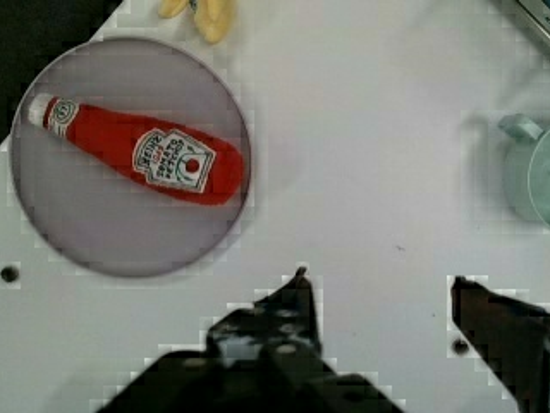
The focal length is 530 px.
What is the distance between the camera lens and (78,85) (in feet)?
1.783

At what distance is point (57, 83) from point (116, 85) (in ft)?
0.186

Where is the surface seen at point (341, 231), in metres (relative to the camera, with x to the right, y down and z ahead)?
(0.071, 0.027, 0.568)

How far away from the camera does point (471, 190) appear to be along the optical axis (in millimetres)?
569

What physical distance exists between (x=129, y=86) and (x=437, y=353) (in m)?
0.427

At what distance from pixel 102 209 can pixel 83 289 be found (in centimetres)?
9.0

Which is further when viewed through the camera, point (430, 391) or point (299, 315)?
point (430, 391)

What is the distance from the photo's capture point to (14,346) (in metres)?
0.563

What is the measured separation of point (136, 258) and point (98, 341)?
0.326 feet

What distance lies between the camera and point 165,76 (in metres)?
0.545

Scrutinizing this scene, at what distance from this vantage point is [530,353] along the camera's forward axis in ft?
0.435

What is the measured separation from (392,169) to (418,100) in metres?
0.080

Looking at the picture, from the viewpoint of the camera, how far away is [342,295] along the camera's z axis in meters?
0.567

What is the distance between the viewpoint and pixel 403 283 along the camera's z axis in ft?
1.862

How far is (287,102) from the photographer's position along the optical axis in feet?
1.868

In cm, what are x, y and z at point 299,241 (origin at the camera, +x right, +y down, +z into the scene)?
(2.7, 3.8, 56.7)

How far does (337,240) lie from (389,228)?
0.187 ft

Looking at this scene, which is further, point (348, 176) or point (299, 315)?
point (348, 176)

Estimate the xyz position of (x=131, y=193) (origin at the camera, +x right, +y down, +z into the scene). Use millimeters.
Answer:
(-148, -13, 549)

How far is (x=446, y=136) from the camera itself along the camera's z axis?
570mm

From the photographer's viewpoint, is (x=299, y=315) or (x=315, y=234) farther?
(x=315, y=234)
